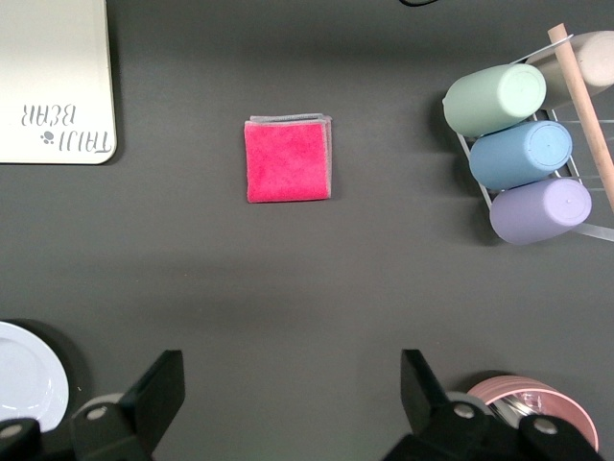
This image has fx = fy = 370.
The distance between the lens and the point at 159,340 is 60.4 cm.
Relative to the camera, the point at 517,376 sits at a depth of 58.9 cm.
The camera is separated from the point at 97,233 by 57.8 cm.
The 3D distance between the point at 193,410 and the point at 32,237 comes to 38.3 cm.
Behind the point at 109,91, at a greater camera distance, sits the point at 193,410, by 8.6 cm.
